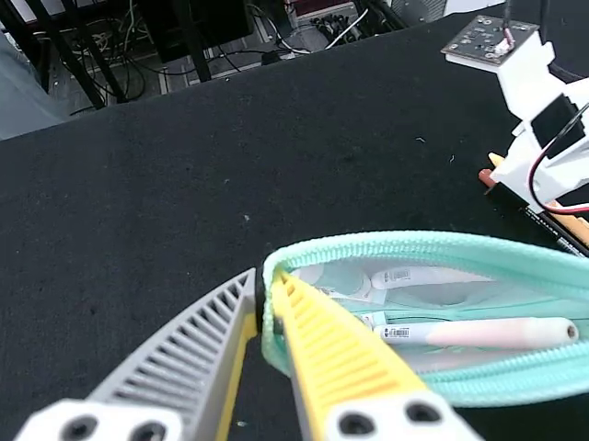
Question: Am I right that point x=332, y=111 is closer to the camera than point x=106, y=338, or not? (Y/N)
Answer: N

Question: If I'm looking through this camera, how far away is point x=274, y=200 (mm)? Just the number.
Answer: 300

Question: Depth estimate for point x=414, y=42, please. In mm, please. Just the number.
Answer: 334

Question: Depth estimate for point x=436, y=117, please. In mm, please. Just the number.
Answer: 309

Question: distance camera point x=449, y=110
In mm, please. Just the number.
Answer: 310

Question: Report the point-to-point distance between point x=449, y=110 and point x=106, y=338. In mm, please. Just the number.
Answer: 288

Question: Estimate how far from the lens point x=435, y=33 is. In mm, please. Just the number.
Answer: 335

